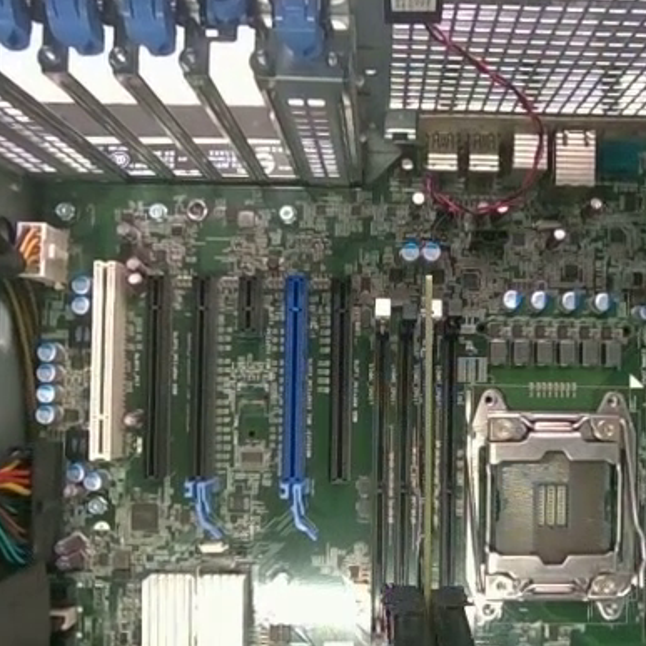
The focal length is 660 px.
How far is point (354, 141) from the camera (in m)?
0.242
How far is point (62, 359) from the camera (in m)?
0.291
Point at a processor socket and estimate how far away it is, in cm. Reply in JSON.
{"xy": [553, 521], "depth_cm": 29.4}
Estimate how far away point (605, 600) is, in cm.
29.5
